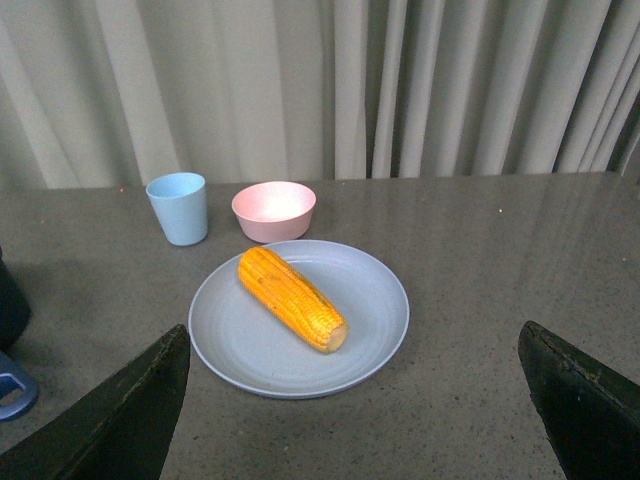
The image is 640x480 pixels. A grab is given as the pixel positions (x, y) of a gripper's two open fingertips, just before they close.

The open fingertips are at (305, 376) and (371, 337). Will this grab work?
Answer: No

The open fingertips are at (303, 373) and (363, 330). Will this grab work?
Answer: No

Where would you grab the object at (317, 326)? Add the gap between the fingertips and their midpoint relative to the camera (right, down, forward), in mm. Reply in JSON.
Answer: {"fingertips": [[239, 304], [301, 272]], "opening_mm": 86, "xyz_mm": [-54, 48, 446]}

